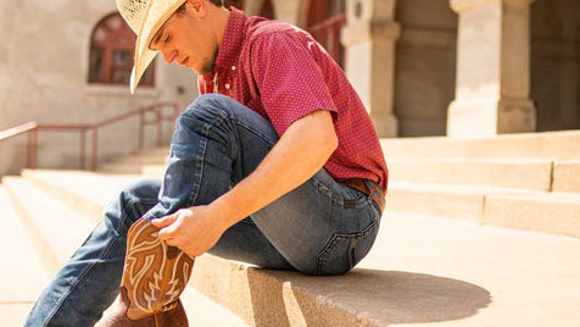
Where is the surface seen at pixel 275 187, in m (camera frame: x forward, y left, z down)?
(1.86, 0.03, 0.06)

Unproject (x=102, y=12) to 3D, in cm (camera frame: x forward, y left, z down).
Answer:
(1575, 387, -311)

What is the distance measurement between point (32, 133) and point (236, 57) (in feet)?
46.5

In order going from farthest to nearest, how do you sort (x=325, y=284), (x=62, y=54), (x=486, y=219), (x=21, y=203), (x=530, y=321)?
(x=62, y=54), (x=21, y=203), (x=486, y=219), (x=325, y=284), (x=530, y=321)

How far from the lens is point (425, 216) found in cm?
479

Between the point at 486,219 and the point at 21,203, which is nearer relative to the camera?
the point at 486,219

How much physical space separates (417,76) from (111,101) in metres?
7.93

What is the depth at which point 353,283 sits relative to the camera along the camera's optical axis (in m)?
2.24

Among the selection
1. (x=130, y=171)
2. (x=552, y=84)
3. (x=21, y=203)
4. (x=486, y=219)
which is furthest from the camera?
(x=130, y=171)

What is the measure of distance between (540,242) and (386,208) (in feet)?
6.29

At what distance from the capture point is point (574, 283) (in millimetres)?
2262

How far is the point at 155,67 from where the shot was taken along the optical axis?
16169 mm

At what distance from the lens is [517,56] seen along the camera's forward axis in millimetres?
7289

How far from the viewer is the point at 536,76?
9811 millimetres

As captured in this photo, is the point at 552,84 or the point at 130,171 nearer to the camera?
the point at 552,84

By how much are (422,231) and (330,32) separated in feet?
25.9

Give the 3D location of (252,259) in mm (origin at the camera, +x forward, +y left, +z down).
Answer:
(2468, 121, 311)

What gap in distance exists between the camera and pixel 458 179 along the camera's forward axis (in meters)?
5.34

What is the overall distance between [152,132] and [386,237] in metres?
12.9

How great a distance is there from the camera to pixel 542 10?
9.83 m

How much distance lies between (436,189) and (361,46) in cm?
521

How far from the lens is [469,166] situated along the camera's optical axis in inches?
206
